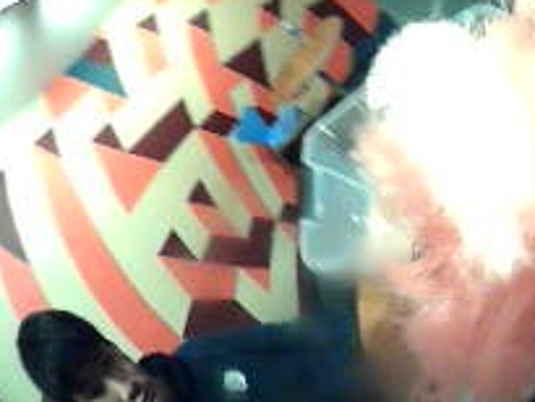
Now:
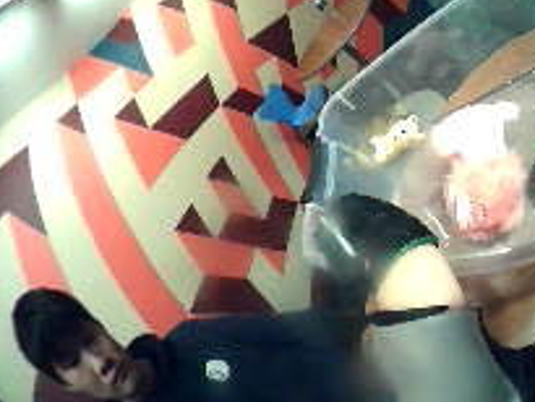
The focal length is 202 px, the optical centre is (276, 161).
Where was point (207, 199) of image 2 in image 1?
[187, 222]
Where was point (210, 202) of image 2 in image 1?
[190, 224]
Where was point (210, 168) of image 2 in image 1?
[188, 190]
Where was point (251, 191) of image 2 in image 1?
[231, 213]
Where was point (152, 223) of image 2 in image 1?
[134, 246]
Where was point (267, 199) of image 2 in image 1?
[247, 220]
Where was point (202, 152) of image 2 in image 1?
[180, 175]
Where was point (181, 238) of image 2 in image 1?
[164, 262]
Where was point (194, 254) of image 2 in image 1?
[178, 277]
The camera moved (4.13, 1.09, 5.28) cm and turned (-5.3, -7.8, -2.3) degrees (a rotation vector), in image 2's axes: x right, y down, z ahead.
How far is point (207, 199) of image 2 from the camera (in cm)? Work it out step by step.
In image 1: (187, 222)
Lens distortion: too large to triangulate
Depth ≈ 151.0 cm
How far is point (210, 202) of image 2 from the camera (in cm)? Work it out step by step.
In image 1: (190, 224)
Lens distortion: too large to triangulate
Depth ≈ 151.0 cm
